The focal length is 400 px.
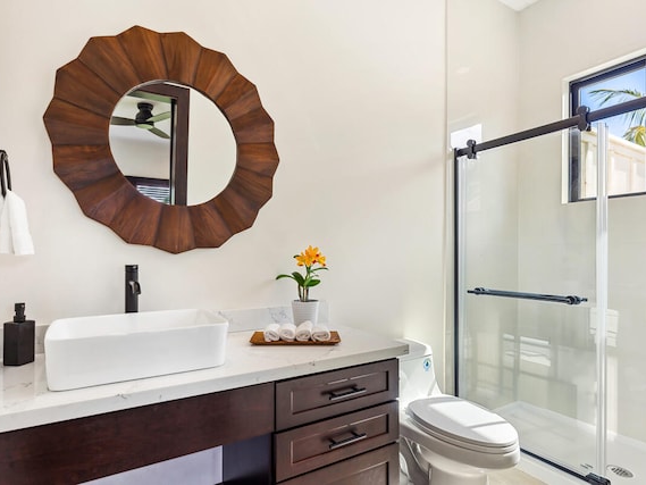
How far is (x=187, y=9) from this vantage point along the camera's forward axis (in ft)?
5.35

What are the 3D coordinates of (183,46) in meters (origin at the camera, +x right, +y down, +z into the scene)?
(-0.56, -0.79, 1.60)

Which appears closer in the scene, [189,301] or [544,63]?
[189,301]

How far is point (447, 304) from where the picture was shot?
2.52m

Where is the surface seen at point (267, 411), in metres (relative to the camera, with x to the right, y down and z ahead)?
(-0.16, 0.49, 1.17)

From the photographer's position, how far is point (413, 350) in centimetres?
207

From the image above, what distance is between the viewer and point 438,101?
2471 millimetres

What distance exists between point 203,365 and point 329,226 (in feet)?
3.35

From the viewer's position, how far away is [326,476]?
4.20ft

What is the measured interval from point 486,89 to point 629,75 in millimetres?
800

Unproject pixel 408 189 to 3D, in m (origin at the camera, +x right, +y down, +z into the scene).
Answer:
(0.49, -0.31, 2.32)

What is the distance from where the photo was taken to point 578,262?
2.17 meters

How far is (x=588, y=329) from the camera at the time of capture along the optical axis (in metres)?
2.13

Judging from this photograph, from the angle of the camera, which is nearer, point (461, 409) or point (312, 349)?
point (312, 349)

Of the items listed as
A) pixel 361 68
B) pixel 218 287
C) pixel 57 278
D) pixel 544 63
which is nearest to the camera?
pixel 57 278

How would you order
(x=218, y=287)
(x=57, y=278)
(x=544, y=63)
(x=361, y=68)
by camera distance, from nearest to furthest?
(x=57, y=278)
(x=218, y=287)
(x=361, y=68)
(x=544, y=63)

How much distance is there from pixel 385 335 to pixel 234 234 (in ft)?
3.35

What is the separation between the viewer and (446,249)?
2.51m

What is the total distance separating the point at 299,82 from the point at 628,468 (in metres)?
2.55

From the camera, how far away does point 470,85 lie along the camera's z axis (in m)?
2.64

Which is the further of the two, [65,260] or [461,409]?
[461,409]

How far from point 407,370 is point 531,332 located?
940 millimetres

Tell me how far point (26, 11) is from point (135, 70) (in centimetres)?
37
